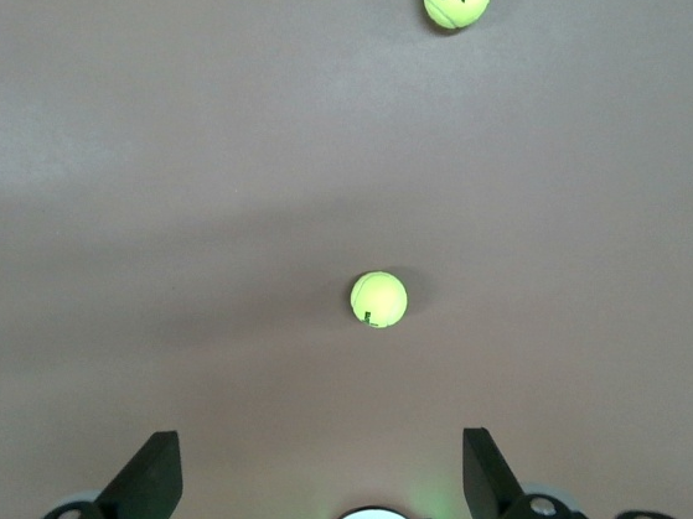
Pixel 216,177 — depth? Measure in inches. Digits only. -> 23
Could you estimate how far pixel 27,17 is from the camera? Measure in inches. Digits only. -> 21
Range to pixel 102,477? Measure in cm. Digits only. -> 69
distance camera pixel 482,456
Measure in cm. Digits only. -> 13
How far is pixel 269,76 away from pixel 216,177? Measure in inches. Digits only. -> 5
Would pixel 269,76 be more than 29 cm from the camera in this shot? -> Yes
